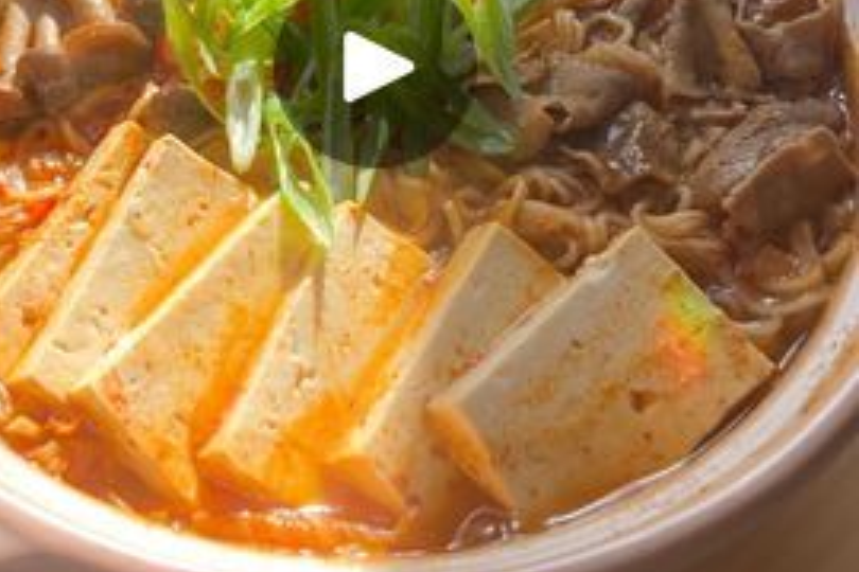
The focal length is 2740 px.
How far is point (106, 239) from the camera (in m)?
0.589
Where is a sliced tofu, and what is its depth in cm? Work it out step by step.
Pixel: (599, 386)
Endpoints: (462, 468), (720, 313)
Size in the image = √((720 - 462)² + (468 - 313)²) = 301 px
Real size ≈ 6.3 cm
Distance from the camera = focal length · real size / size in the image = 2740 · 6.3 / 301 = 57.3 cm
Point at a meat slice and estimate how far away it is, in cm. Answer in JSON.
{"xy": [704, 36], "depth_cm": 65.4}
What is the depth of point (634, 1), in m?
0.667
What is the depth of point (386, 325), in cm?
59.1
